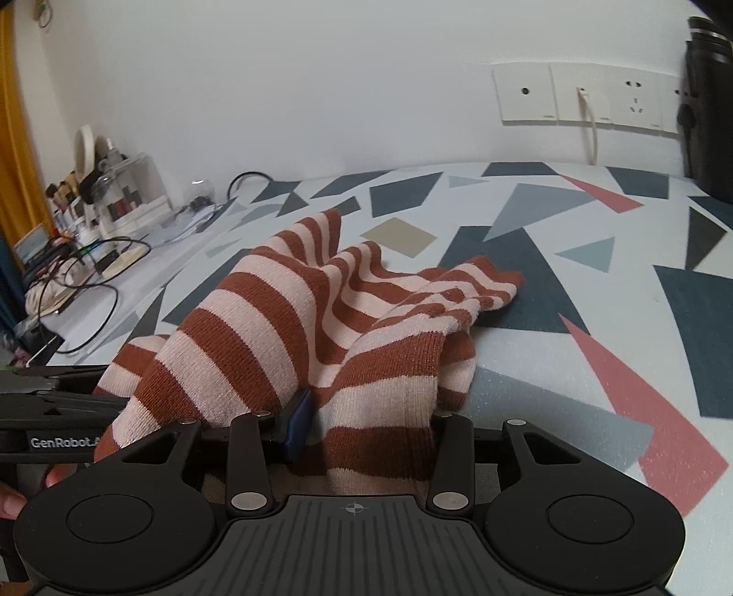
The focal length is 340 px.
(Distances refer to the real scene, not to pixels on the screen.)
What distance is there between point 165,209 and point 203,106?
0.358 meters

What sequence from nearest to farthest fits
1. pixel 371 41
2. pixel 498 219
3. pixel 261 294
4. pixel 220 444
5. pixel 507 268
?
pixel 220 444 < pixel 261 294 < pixel 507 268 < pixel 498 219 < pixel 371 41

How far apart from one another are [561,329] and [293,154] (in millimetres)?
611

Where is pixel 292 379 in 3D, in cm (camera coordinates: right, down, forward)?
(-2.2, 2.3, 12.6)

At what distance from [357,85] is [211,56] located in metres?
0.356

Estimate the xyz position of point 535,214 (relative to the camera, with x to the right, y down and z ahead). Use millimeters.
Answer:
(185, -103, 292)

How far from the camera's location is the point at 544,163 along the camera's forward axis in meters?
0.404

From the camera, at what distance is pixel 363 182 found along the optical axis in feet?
1.694

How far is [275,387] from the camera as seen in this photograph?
120 millimetres

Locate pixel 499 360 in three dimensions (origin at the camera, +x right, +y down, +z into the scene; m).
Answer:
(0.082, 0.024, 0.174)

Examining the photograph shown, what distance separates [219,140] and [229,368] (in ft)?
2.493

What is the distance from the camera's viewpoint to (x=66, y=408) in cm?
10.5

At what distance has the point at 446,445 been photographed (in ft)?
0.250

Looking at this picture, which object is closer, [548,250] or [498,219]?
[548,250]

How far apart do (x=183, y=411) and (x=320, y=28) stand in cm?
61.3

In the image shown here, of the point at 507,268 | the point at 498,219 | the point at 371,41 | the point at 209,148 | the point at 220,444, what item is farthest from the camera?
the point at 209,148

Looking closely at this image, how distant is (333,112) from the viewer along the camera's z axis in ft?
1.739

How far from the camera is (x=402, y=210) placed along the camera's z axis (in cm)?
37.9

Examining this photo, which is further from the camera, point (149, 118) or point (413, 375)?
point (149, 118)

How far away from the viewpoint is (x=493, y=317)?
0.198 meters

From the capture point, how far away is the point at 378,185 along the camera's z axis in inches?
18.86

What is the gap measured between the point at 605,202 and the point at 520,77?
0.232 metres

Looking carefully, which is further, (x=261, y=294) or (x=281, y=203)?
(x=281, y=203)
